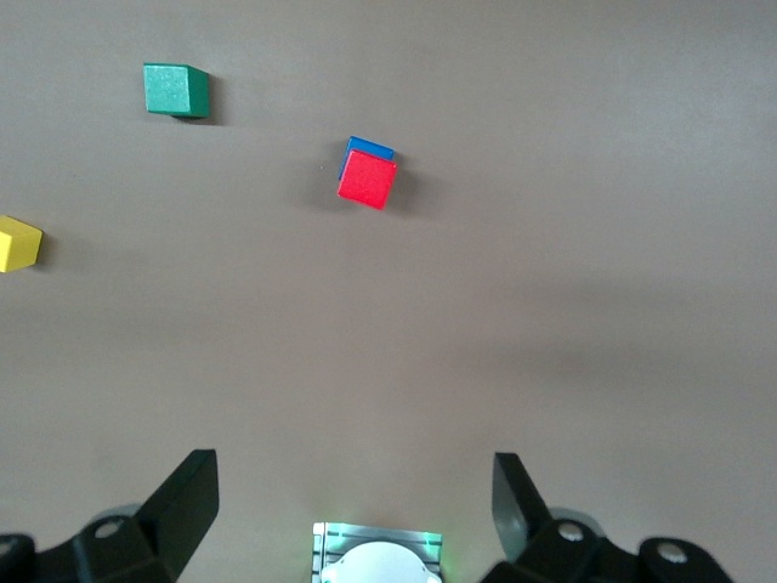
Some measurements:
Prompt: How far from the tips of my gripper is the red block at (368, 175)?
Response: 357 millimeters

